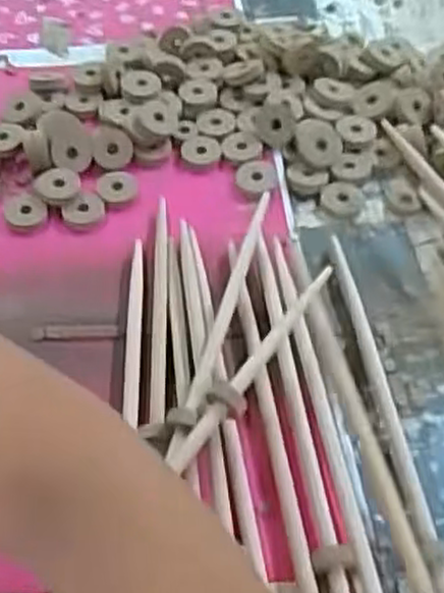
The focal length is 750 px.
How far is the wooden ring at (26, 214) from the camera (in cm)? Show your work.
Opposite edges: (3, 211), (48, 211)
Physical size ~ 3.7 cm
Apparent size = 48 - 3 = 45 px
Depth = focal length * physical size / apparent size = 750 * 3.7 / 45 = 61.7 cm
